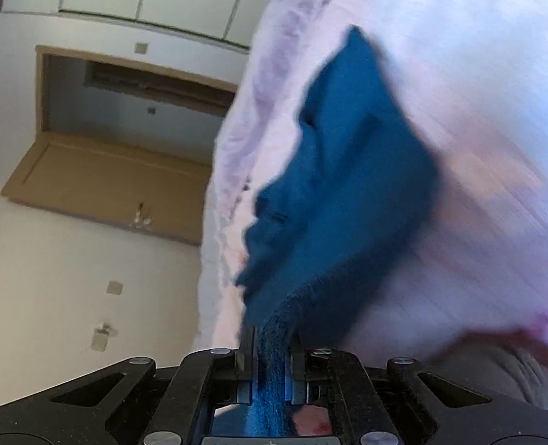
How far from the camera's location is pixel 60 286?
6.173 ft

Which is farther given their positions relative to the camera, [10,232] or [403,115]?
[10,232]

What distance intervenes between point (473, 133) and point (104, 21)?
256.1 cm

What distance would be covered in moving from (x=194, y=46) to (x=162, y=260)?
1.390 meters

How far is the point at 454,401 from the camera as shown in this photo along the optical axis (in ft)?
0.224

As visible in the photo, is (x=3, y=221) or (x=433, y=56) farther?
(x=3, y=221)

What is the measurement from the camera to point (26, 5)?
1.951 meters

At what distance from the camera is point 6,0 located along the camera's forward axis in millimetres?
1883

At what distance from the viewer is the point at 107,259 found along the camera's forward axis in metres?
2.127

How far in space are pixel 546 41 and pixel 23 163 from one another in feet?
10.071

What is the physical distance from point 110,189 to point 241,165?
1.771 meters

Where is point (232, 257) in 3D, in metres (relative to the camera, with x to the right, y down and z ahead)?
(-0.121, 0.100, 1.058)

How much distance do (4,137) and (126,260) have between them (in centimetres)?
174.2

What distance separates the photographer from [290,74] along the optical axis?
88.9 centimetres

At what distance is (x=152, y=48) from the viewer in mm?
2119

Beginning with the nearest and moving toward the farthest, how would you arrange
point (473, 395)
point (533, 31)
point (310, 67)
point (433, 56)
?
point (473, 395) < point (533, 31) < point (433, 56) < point (310, 67)

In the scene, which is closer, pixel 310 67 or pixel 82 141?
pixel 310 67

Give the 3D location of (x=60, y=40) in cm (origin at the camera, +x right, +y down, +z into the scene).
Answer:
(-152.1, -133.7, 206.4)

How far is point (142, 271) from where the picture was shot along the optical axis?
2159 millimetres

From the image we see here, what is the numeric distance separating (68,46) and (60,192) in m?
1.072

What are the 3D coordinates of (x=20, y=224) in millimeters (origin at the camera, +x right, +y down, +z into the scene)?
(-1718, -13, 2046)

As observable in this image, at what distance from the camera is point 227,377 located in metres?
0.090

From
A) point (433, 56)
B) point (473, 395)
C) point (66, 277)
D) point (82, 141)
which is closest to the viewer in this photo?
point (473, 395)
